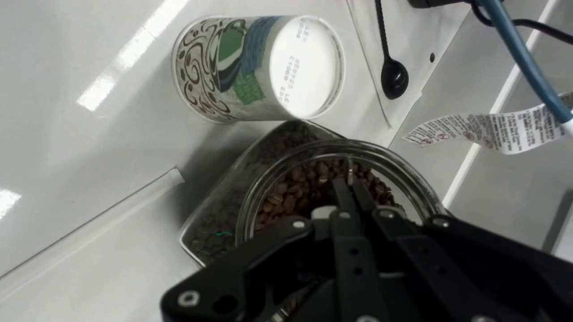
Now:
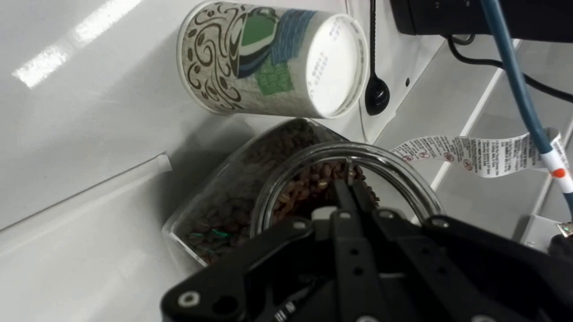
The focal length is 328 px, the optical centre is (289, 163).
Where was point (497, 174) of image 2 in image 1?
[520, 149]
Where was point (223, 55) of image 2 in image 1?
[206, 72]
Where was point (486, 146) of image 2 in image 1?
[502, 121]
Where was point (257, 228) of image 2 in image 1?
[246, 232]
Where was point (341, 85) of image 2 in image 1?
[318, 84]
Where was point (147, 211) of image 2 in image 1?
[167, 221]
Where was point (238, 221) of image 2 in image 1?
[233, 226]
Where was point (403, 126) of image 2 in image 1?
[430, 105]
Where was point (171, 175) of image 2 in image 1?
[185, 185]
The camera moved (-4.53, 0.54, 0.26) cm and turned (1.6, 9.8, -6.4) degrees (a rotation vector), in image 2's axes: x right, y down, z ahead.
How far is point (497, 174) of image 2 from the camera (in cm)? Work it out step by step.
Match in image 1: (520, 149)
Lens distortion: small
With the camera's turn undone = (520, 149) rotated by (-1.6, -9.8, 6.4) degrees = (444, 180)
Shift in x = 444 - 497 = -53 px
Pixels from centre = 444 - 289 = 155 px
Depth = (focal length * move right - pixels from centre * move ahead) / shift = (328 * (-4.53) - 155 * 0.26) / (-53) = (-1485.84 - 40.3) / (-53) = -1526.14 / (-53) = 28.8 cm
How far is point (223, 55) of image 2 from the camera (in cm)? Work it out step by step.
Match in image 1: (206, 72)
Lens distortion: small
With the camera's turn undone = (206, 72) rotated by (-1.6, -9.8, 6.4) degrees = (155, 65)
Shift in x = 155 - 223 = -68 px
Pixels from centre = 155 - 289 = -134 px
Depth = (focal length * move right - pixels from centre * move ahead) / shift = (328 * (-4.53) - (-134) * 0.26) / (-68) = (-1485.84 - (-34.84)) / (-68) = -1451 / (-68) = 21.3 cm
